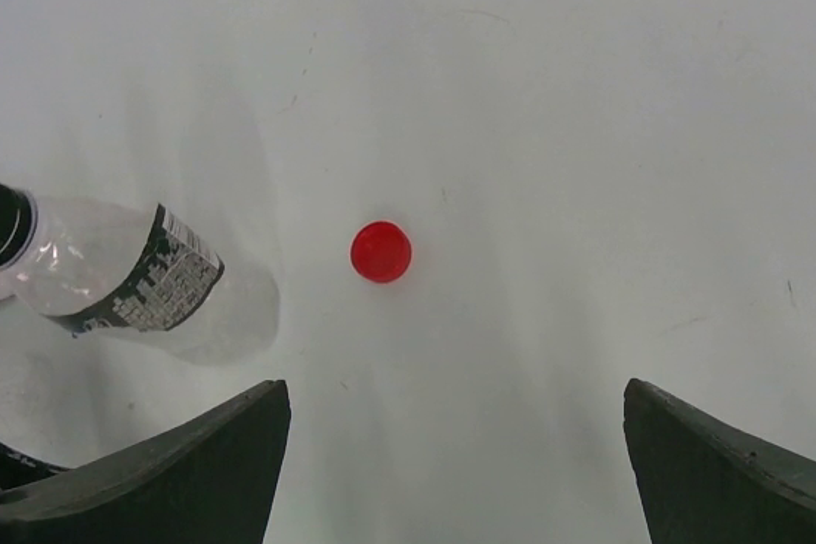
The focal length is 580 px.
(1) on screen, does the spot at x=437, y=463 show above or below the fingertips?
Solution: Below.
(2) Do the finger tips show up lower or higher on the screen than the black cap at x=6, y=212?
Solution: Lower.
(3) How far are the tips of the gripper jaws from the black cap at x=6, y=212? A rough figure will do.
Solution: About 17 centimetres.
